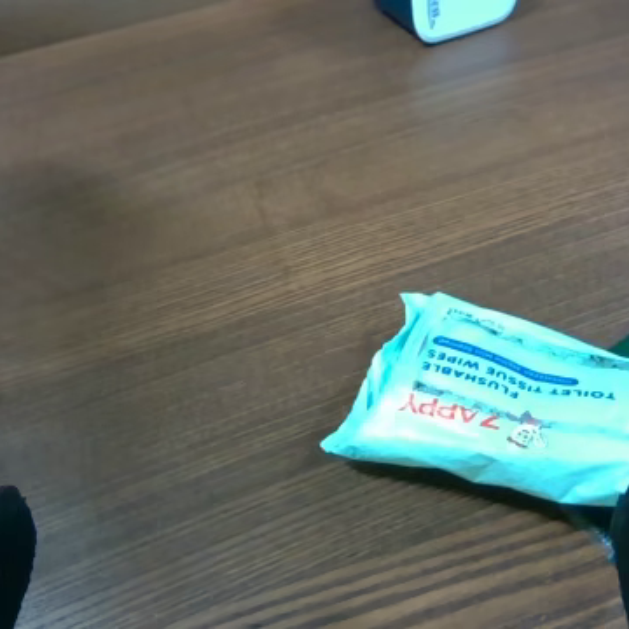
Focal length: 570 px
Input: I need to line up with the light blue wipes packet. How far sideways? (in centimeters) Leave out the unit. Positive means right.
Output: 5.5
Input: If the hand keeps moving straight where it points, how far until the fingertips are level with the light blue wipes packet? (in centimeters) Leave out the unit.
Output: 8.1
